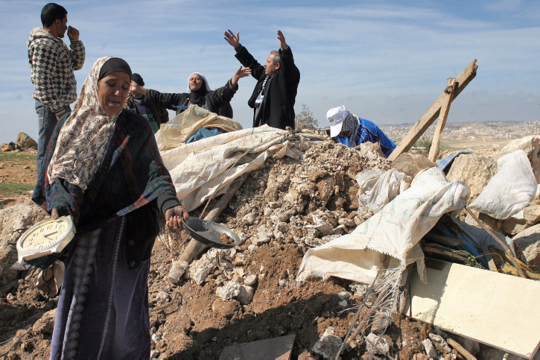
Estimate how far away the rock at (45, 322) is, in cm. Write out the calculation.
Opposite edges: (50, 309), (50, 333)
Real size ≈ 17.5 cm
Size in pixels = 333 - 309 = 24 px
Focal length ≈ 360 px
Depth = focal length · real size / size in pixels = 360 · 17.5 / 24 = 262.5 cm
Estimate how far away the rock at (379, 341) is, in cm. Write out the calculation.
Opposite edges: (366, 343), (389, 343)
Real size ≈ 14.6 cm
Size in pixels = 389 - 366 = 23 px
Depth = focal length · real size / size in pixels = 360 · 14.6 / 23 = 228.5 cm
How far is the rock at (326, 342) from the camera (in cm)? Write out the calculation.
Opposite edges: (333, 328), (314, 352)
Real size ≈ 19.4 cm
Size in pixels = √((333 - 314)² + (352 - 328)²) = 31 px
Depth = focal length · real size / size in pixels = 360 · 19.4 / 31 = 225.3 cm
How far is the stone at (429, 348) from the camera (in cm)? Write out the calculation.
Opposite edges: (425, 338), (434, 358)
Real size ≈ 13.7 cm
Size in pixels = √((434 - 425)² + (358 - 338)²) = 22 px
Depth = focal length · real size / size in pixels = 360 · 13.7 / 22 = 224.2 cm
